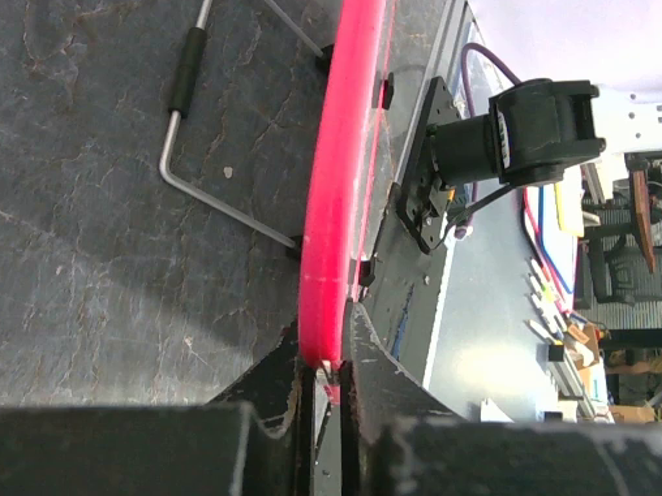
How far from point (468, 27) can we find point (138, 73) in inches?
22.16

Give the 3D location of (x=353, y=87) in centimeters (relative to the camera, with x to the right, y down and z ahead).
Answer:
(0.3, -2.3, 7.3)

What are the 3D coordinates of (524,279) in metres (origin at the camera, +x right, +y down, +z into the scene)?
(0.289, 0.047, 0.758)

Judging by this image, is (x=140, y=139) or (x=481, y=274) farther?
(x=481, y=274)

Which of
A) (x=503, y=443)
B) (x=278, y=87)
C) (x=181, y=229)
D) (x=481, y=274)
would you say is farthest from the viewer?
(x=481, y=274)

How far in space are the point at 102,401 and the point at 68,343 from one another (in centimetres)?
3.0

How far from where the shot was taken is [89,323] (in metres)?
0.217

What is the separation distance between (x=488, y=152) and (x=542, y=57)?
1.267ft

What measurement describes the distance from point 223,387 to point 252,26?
0.954 ft

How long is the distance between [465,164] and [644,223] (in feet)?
10.884

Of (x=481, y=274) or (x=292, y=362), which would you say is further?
(x=481, y=274)

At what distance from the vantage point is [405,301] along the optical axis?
1.463 feet

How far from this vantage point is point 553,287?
850 millimetres

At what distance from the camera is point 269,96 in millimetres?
330

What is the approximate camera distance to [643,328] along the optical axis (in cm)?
381.3

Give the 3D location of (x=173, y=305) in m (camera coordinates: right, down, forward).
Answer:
(-0.078, 0.028, 0.253)

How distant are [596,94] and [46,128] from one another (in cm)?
40.5

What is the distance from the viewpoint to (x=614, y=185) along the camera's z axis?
145.0 centimetres

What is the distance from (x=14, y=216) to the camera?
0.648 feet

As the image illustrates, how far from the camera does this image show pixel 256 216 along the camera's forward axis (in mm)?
308

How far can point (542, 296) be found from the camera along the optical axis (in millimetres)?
800

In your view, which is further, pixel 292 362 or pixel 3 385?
pixel 3 385

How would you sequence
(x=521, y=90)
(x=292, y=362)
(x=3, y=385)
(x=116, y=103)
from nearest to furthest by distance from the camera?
1. (x=292, y=362)
2. (x=3, y=385)
3. (x=116, y=103)
4. (x=521, y=90)
